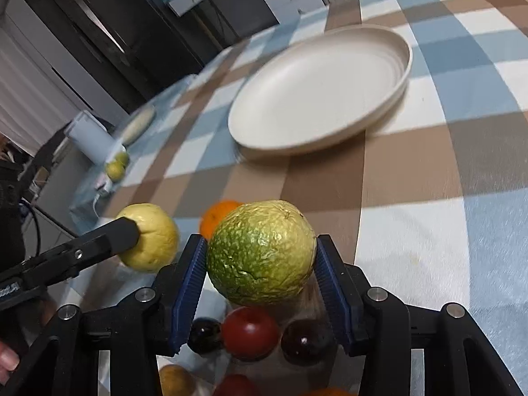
**In a pixel editor, which arrow, left or right, would you hold to drag a marker placed on the yellow fruit near x=156, y=246 over to the greener fruit near x=260, y=250?
Options: left | right**
right

**If the robot clears objects from right to left in the image, which does it pick first, the yellow fruit near x=156, y=246 or the greener fruit near x=260, y=250?
Options: the yellow fruit | the greener fruit**
the greener fruit

**If the only one of the yellow fruit near x=156, y=246 and the greener fruit near x=260, y=250 left unmoved is the one nearest the lens, is the yellow fruit near x=156, y=246 left unmoved?
Options: no | yes**
no

**In 'the greener fruit near x=260, y=250 is ___ the camera than the yellow fruit near x=156, y=246', which phrase, closer to or farther from, would make the sentence right?
Options: closer to | farther from**
closer to

